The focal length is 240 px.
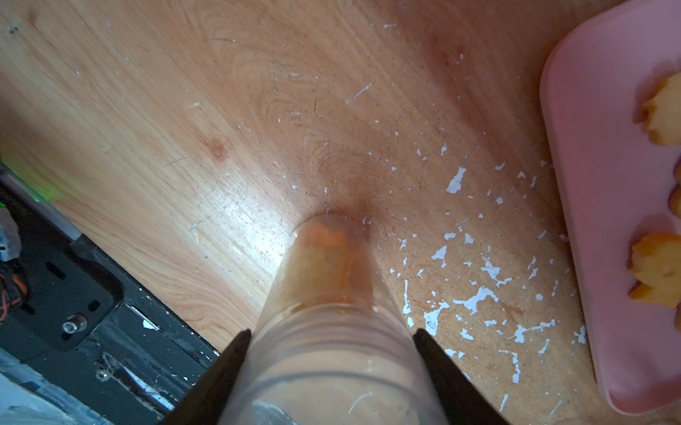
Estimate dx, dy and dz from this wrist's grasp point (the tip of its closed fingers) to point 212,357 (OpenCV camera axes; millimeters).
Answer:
(-104, 69, 108)

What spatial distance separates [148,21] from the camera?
0.151m

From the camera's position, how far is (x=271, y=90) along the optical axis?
16.2 centimetres

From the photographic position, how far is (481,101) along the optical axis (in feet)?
0.546

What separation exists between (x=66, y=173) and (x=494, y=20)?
0.310 meters

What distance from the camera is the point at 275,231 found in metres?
0.181

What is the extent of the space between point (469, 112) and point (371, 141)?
72 mm

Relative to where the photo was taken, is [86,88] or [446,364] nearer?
[446,364]

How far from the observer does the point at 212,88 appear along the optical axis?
16.0cm

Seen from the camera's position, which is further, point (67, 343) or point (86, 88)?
point (67, 343)

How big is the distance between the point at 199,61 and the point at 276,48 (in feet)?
0.170

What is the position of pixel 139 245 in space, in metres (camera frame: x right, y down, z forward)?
(-0.146, 0.027, 0.180)

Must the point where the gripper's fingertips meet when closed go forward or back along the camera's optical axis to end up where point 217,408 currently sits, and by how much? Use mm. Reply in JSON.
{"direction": "back", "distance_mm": 30}

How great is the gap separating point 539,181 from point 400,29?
14.5cm

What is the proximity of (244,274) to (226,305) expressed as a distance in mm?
30

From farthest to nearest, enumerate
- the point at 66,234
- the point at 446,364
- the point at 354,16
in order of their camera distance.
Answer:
the point at 66,234 > the point at 354,16 > the point at 446,364

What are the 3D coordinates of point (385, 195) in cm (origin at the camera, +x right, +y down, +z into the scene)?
(3.9, -0.8, 17.8)

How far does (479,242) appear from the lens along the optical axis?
187 millimetres

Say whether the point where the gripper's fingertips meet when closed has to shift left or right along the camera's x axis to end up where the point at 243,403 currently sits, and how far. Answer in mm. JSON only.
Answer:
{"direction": "left", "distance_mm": 23}

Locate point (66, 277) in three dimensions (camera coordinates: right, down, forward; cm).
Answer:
(-19.8, 4.9, 17.6)

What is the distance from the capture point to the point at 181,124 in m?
0.164

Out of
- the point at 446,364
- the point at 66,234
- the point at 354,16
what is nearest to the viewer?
the point at 446,364

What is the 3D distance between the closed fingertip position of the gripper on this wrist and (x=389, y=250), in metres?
0.103

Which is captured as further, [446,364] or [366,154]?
[366,154]

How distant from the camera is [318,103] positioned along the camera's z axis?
0.538 ft

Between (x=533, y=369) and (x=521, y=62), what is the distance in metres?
0.238

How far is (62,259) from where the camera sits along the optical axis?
0.572ft
